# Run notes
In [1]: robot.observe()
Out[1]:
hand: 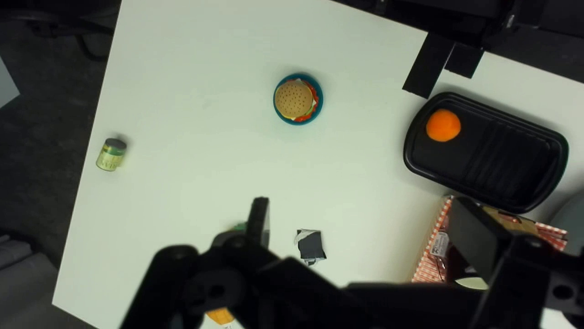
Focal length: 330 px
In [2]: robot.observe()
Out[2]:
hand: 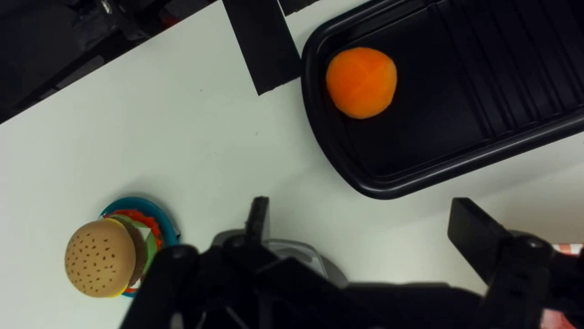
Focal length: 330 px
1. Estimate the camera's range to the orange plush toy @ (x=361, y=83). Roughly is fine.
about 25 centimetres
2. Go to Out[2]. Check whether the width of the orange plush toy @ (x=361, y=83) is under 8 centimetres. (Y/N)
Y
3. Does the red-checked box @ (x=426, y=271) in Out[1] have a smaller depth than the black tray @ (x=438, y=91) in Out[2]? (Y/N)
N
